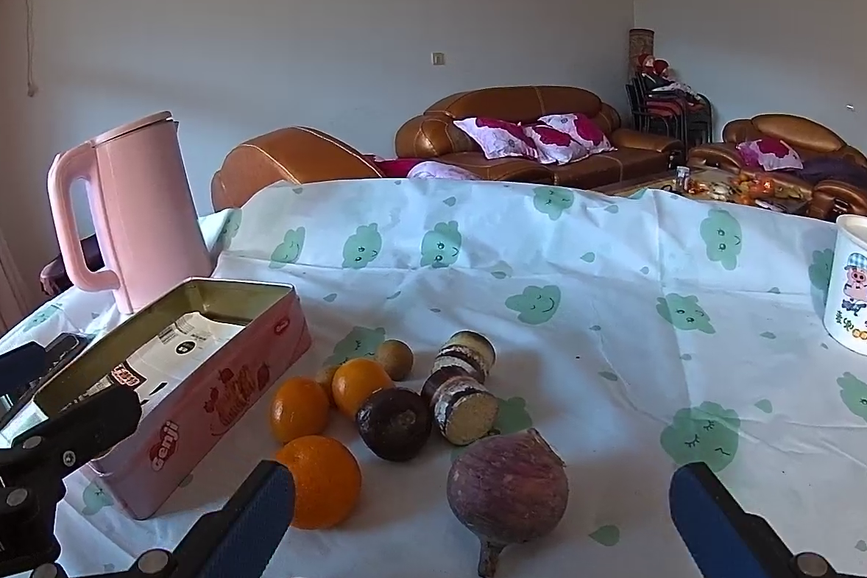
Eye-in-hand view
With respect to the small round brown fruit seen at (392,420), the pink kettle seen at (130,168) is positioned to the left in the frame.
the pink kettle seen at (130,168) is the destination; in depth from the camera, the small round brown fruit seen at (392,420) goes farther
Sliding the small round brown fruit seen at (392,420) over to the pink kettle seen at (130,168) would move it in the image in this vertical direction: up.
